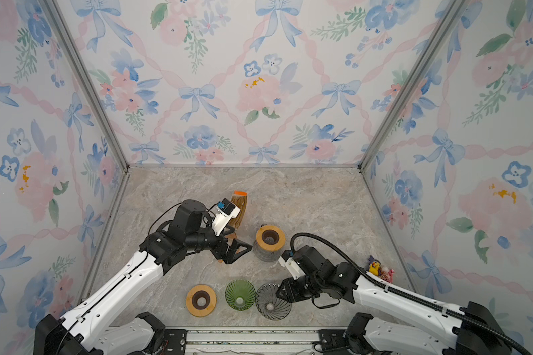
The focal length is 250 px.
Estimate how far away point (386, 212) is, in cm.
110.9
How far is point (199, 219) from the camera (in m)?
0.58
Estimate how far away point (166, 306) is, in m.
0.83
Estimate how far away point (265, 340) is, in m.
0.77
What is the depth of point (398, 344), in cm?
56.7
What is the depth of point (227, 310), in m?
0.82
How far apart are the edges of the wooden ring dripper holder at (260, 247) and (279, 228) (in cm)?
9.7
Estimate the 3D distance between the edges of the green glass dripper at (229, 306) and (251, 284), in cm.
9.8
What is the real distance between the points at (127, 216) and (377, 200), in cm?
114.7
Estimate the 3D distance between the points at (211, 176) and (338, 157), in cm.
65.2
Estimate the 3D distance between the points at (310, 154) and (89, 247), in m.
1.07
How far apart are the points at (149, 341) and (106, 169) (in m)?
0.77
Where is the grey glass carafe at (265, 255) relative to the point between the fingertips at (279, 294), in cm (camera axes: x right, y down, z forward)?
-3.1, -10.0, 9.8
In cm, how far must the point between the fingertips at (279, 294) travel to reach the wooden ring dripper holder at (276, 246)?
15.2
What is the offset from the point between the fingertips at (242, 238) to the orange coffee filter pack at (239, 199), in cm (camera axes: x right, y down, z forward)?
0.4, -10.6, 28.9
